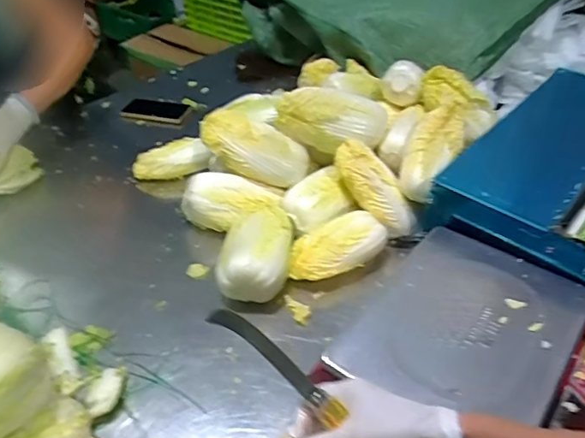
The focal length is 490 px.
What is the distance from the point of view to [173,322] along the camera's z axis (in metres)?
0.735

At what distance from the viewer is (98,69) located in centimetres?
241.7

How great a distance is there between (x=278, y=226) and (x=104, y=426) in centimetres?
37.4

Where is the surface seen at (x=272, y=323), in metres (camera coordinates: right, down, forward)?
(-0.029, 0.154, 0.727)

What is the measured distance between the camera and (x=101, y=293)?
0.785m

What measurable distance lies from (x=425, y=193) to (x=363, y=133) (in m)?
0.149

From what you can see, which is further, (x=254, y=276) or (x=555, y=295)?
(x=254, y=276)

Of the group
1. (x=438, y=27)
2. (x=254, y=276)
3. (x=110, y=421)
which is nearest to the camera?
(x=110, y=421)

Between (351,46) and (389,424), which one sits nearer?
(389,424)

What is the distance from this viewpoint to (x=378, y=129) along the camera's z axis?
2.736ft

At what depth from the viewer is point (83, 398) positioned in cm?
63.7

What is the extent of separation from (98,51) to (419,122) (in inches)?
77.76

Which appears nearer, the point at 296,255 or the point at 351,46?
the point at 296,255

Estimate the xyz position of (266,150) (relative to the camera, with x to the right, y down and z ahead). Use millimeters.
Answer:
(-44, -117, 845)

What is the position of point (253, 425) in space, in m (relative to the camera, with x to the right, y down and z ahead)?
(-0.048, 0.258, 0.619)

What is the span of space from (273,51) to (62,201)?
0.678 m

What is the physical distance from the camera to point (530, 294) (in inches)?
24.48

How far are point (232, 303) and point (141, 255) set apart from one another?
0.215 meters

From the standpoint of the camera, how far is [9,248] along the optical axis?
0.918 metres

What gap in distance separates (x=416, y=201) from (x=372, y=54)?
16.30 inches

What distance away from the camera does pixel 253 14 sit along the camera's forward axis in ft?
4.160

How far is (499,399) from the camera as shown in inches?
20.44

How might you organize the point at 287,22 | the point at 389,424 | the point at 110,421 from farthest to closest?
the point at 287,22, the point at 110,421, the point at 389,424
